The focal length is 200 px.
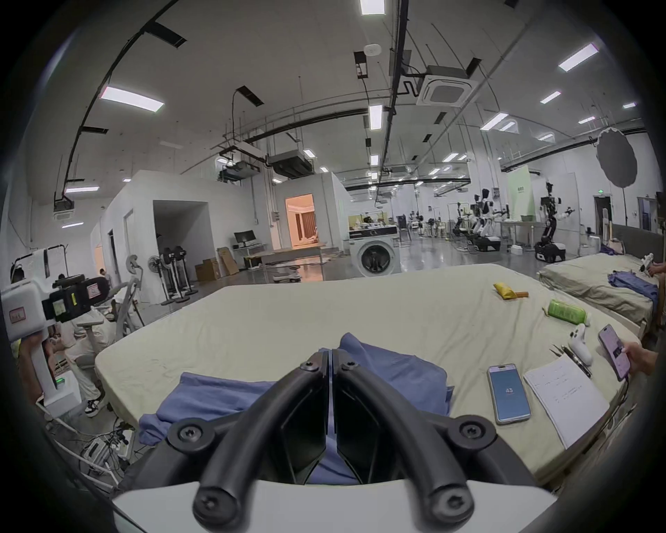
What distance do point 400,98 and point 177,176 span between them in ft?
24.389

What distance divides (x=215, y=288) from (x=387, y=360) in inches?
183.20

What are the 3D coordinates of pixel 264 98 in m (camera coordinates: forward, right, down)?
(4.322, -2.088, -5.143)

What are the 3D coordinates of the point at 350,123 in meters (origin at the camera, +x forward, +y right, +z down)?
(6.754, 0.725, -5.927)

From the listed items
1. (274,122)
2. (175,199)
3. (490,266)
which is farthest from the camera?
(274,122)

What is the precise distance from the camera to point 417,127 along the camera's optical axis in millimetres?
6905

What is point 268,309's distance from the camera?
88.1cm

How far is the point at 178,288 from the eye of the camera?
3.456 metres

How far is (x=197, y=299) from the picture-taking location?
3.351m

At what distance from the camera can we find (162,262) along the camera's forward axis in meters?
3.168

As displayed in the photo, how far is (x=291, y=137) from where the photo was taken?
7.353 m

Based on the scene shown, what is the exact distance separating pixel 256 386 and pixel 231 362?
15.3cm

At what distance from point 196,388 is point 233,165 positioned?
6.966 metres

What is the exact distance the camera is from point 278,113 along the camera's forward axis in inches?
207.37

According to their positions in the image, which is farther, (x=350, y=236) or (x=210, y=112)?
(x=210, y=112)

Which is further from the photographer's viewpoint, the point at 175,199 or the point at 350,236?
the point at 175,199

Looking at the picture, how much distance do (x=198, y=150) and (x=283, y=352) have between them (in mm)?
9192

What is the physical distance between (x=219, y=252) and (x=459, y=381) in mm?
6277

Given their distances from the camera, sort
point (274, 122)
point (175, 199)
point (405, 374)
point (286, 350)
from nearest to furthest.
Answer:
1. point (405, 374)
2. point (286, 350)
3. point (175, 199)
4. point (274, 122)

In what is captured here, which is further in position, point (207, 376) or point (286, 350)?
point (286, 350)

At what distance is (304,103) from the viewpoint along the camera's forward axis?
4.920 meters

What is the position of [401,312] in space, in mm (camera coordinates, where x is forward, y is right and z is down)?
(669, 243, 164)

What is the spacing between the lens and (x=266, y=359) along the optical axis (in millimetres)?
497
